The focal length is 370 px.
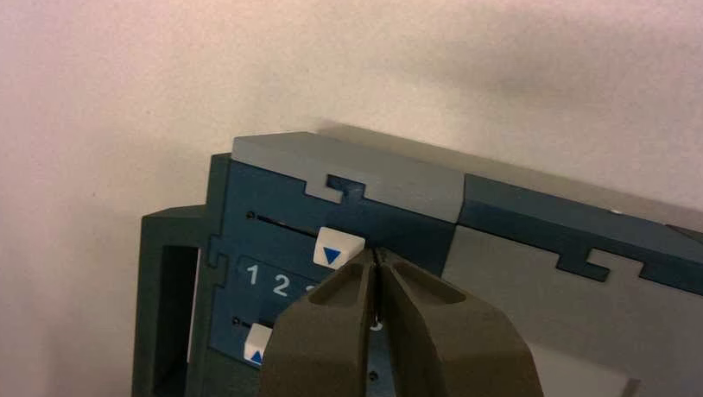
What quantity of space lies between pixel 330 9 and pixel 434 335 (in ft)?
0.678

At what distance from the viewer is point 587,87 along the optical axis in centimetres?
19.0

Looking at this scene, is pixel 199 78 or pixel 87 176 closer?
pixel 199 78

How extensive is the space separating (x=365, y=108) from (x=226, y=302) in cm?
13.6

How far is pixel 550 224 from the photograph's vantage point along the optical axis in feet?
0.422

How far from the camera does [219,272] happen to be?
174 millimetres

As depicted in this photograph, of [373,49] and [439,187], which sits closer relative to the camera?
[439,187]

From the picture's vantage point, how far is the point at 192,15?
0.817ft

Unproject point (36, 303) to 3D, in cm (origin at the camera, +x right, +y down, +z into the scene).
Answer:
(-31.2, 10.4, 36.0)

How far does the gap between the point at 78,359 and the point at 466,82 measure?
1.414 feet

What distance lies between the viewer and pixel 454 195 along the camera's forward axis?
0.137 metres

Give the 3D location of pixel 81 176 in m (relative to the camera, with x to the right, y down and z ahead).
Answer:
(-0.229, -0.019, 0.308)

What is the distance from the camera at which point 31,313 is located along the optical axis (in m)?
0.366

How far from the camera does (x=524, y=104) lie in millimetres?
200

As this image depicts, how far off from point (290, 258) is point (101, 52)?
0.244 meters

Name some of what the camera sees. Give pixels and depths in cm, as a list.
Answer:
- white top slider (339, 247): 14.7 cm

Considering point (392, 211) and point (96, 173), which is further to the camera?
point (96, 173)

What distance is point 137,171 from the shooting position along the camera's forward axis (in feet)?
0.948
